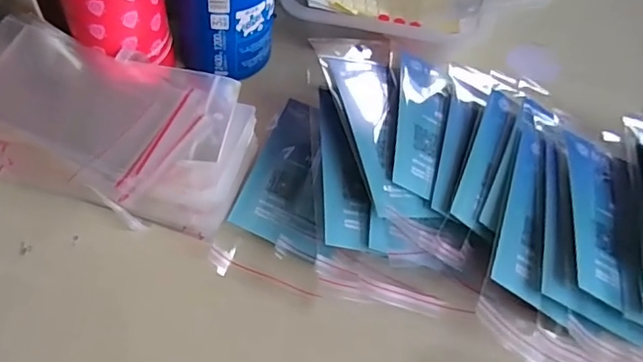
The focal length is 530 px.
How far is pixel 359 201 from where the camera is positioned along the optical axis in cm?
39.6

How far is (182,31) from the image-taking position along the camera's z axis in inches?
18.23

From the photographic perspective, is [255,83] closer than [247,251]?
No

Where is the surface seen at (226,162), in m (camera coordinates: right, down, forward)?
(-0.071, -0.014, 0.381)

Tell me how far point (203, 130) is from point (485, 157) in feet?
0.697

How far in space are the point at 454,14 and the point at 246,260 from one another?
0.284 metres

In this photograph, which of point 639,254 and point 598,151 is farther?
point 598,151

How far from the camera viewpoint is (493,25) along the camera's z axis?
47.9cm

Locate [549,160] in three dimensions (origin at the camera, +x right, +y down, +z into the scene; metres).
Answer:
(0.164, -0.018, 0.435)

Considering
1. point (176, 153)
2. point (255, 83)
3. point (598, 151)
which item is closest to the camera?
point (176, 153)

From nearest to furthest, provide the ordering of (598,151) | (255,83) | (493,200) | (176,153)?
1. (176,153)
2. (493,200)
3. (598,151)
4. (255,83)

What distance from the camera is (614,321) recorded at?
1.258ft

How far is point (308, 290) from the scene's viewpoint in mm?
394

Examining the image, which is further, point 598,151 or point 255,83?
point 255,83

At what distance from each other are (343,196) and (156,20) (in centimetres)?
21.2

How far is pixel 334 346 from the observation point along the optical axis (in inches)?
14.97

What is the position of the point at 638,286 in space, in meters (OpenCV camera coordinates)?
(0.196, 0.065, 0.393)

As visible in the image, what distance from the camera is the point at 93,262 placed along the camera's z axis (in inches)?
15.08

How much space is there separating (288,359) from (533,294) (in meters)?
0.164

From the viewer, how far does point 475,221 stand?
398 millimetres

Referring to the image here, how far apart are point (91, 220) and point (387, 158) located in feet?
0.763

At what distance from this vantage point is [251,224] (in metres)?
0.398

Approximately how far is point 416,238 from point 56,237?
10.53 inches
